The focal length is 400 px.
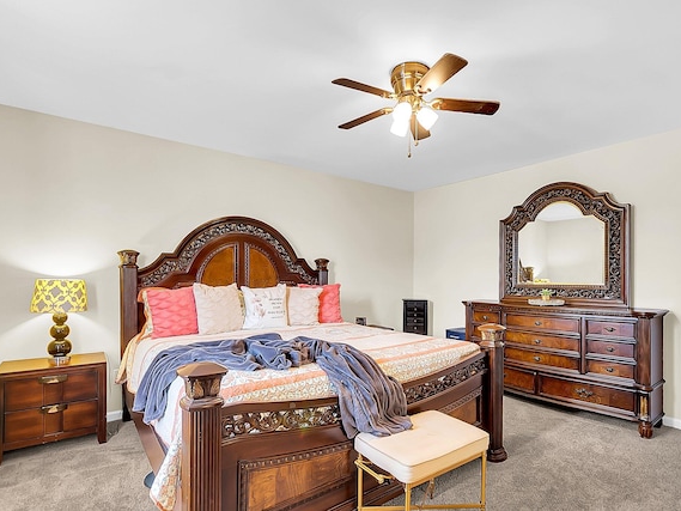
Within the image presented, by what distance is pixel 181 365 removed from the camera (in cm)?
213

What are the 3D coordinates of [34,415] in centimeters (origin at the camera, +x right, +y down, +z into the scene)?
(-215, 112, 283)

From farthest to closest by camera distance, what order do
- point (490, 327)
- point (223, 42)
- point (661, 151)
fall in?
point (661, 151), point (490, 327), point (223, 42)

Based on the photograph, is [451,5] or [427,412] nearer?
[451,5]

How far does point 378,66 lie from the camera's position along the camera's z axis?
2444 millimetres

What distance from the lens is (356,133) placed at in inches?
142

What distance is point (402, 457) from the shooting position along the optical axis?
69.1 inches

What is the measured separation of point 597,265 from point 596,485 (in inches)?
86.1

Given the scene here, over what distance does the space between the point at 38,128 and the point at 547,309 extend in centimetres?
477

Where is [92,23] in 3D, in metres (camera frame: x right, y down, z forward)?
(-1.27, -1.20, 2.07)

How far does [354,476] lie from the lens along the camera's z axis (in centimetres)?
207

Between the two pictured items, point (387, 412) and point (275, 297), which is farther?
point (275, 297)

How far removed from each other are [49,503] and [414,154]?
3.94 meters

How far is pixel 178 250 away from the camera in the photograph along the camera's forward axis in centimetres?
383

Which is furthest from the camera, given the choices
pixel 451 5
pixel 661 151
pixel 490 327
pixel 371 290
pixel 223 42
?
pixel 371 290

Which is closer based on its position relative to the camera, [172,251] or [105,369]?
[105,369]

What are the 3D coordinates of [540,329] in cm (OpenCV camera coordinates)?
(199, 74, 389)

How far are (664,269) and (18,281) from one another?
543 cm

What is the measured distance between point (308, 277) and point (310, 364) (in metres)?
2.48

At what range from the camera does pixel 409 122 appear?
2.57m

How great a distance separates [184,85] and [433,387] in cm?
261

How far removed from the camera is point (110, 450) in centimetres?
292

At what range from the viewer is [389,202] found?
5.69m
